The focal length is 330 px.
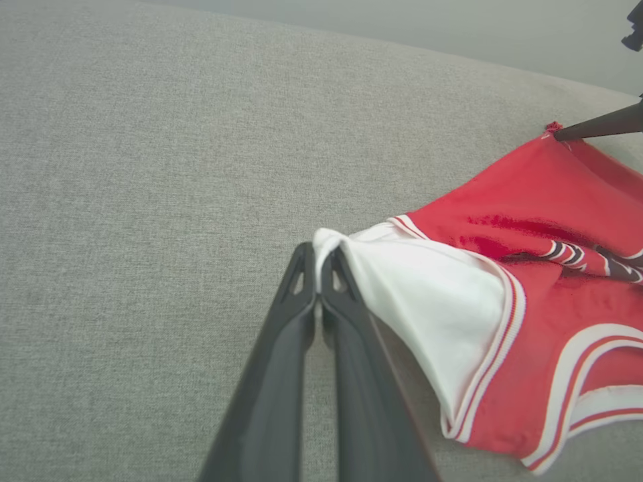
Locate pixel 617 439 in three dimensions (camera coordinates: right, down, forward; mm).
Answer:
(178, 120, 197)

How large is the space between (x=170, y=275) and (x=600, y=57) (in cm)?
82.0

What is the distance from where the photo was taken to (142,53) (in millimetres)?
255

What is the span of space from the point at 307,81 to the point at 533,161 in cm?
21.2

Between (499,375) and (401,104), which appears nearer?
(499,375)

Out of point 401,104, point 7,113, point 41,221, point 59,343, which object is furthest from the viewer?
point 401,104

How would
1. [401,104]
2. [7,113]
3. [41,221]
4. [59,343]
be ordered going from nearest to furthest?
[59,343], [41,221], [7,113], [401,104]

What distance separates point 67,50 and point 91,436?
0.921ft

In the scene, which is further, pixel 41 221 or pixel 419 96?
pixel 419 96

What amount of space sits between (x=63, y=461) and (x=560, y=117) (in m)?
0.509

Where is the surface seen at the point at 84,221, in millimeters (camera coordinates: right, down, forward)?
(-133, -11, 175)

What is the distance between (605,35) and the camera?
0.562 m

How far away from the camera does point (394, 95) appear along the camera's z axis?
30.2 centimetres

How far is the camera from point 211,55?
0.896 feet

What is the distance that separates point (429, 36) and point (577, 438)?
23.54 inches

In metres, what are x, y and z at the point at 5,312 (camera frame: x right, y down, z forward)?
(-0.153, 0.035, 0.146)

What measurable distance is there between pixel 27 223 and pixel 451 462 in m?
0.260

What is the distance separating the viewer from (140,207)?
0.187 metres

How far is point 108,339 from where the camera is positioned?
0.503 feet

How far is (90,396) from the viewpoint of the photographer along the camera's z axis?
14.3 centimetres

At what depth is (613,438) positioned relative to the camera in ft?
0.646

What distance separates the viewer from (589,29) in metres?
0.553

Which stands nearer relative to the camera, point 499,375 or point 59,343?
point 59,343
